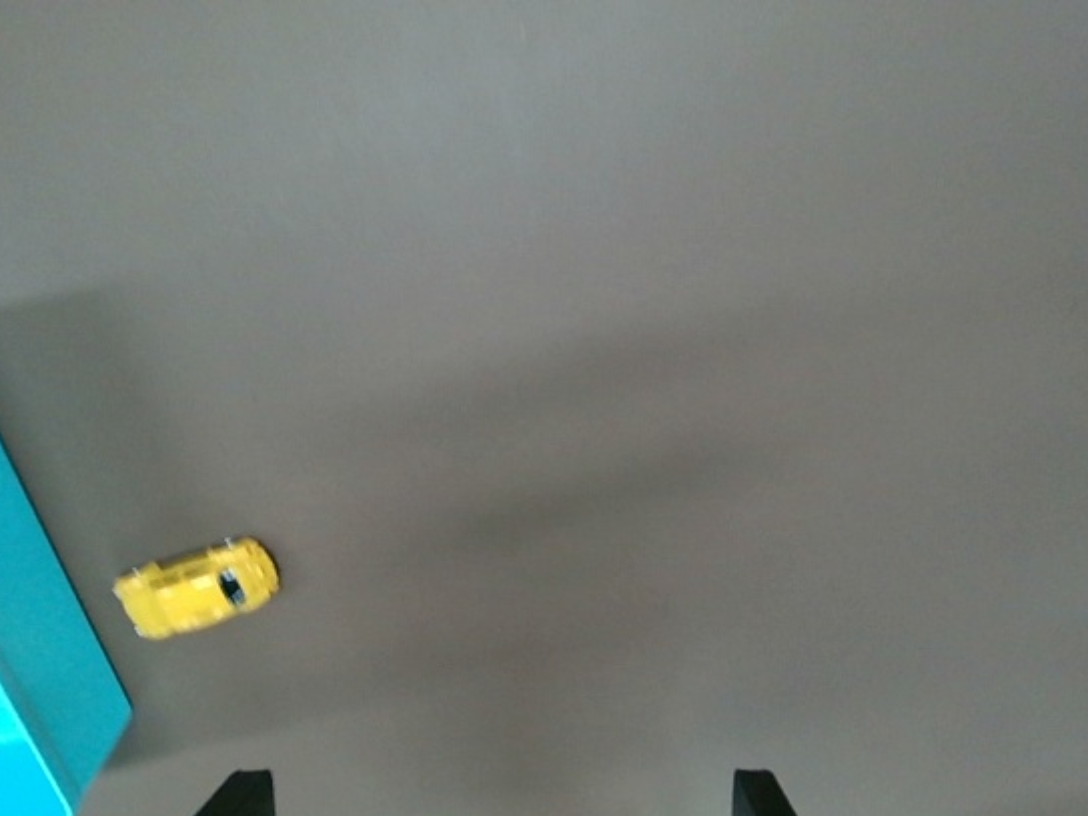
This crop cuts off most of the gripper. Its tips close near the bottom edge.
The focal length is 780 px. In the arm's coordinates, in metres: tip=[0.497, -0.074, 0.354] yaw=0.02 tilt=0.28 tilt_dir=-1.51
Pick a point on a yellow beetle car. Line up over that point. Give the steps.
Yellow beetle car: at (185, 592)
Spot straight below the gripper: (530, 386)
Offset right in the picture ≈ -0.231 m
Offset up in the picture ≈ -0.123 m
Picture right, in the arm's axes = (cos(yaw), sin(yaw)) = (cos(0.02), sin(0.02)) = (1.000, 0.020)
Picture up, in the arm's axes = (-sin(yaw), cos(yaw)) = (-0.020, 1.000)
Move = offset right · picture right + offset up · picture up = -0.231 · (1.000, 0.020) + (-0.123) · (-0.020, 1.000) = (-0.229, -0.128) m
New position = tip + move = (0.497, -0.074) + (-0.229, -0.128) = (0.268, -0.202) m
Length of the move = √((-0.229)² + (-0.128)²) = 0.262 m
Lined up to begin with (within 0.02 m)? 0.262 ≥ 0.02, so no
